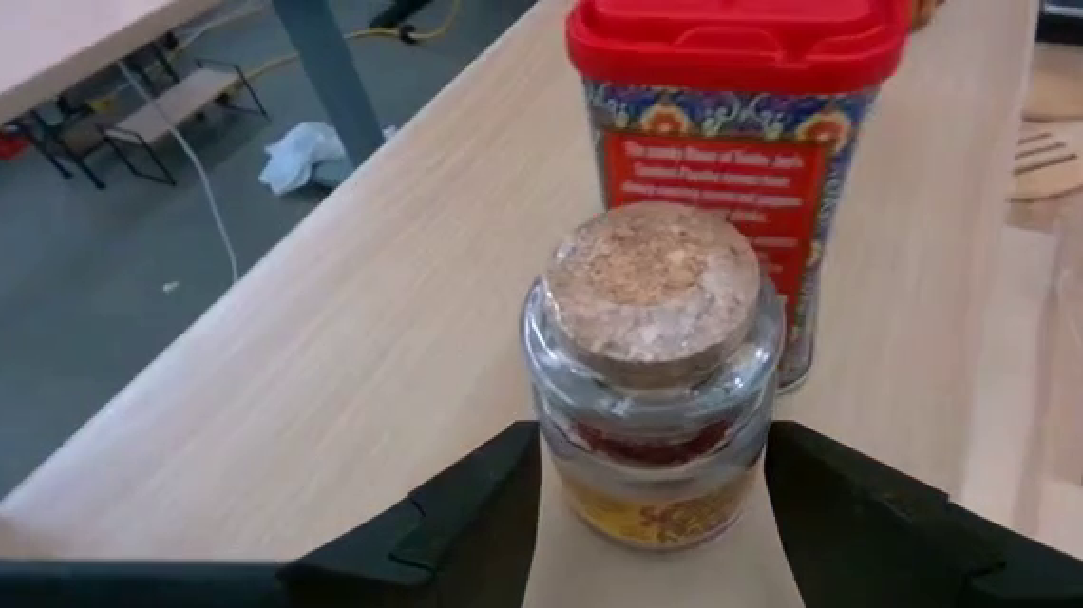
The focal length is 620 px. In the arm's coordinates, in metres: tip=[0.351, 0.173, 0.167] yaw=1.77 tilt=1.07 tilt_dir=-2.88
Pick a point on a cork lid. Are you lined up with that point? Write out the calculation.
Cork lid: pixel (656, 380)
Going straight down, the gripper lands at: (640, 456)
Gap right in the picture: about 0.003 m
Gap up in the picture: about -0.004 m
Picture right, in the arm's axes = (cos(yaw), sin(yaw)) = (cos(1.77), sin(1.77)) = (-0.198, 0.980)
Picture up, in the arm's axes = (-sin(yaw), cos(yaw)) = (-0.980, -0.198)
Move = gap right * picture right + gap up * picture up = 0.003 * (-0.198, 0.980) + (-0.004) * (-0.980, -0.198) = (0.003, 0.004) m
New position = tip + move = (0.351, 0.173) + (0.003, 0.004) = (0.354, 0.177) m
Length of the move = sqrt(0.003^2 + 0.004^2) = 0.005 m
Lined up (within 0.02 m)? 0.005 < 0.02, so yes
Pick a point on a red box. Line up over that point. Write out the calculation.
Red box: pixel (741, 154)
Going straight down, the gripper lands at: (640, 456)
Gap right in the picture: about 0.020 m
Gap up in the picture: about 0.029 m
Picture right, in the arm's axes = (cos(yaw), sin(yaw)) = (cos(1.77), sin(1.77)) = (-0.198, 0.980)
Picture up, in the arm's axes = (-sin(yaw), cos(yaw)) = (-0.980, -0.198)
Move = gap right * picture right + gap up * picture up = 0.020 * (-0.198, 0.980) + 0.029 * (-0.980, -0.198) = (-0.032, 0.014) m
New position = tip + move = (0.351, 0.173) + (-0.032, 0.014) = (0.319, 0.187) m
Length of the move = sqrt((-0.032)^2 + 0.014^2) = 0.035 m
Lined up to begin with (within 0.02 m)? 0.035 >= 0.02, so no
